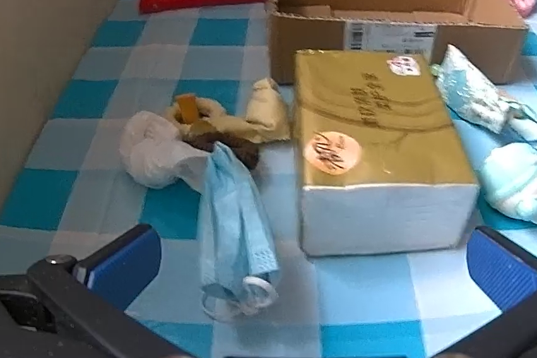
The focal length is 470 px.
<question>If you extend the line from the tissue pack through the blue face mask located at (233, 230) beyond the blue face mask, does it keep heading right or left horizontally?</question>
<answer>left</answer>
<question>Which would a vertical shutter slit moving right-to-left across the frame expose last, the tissue pack or the blue face mask?</question>
<answer>the blue face mask</answer>
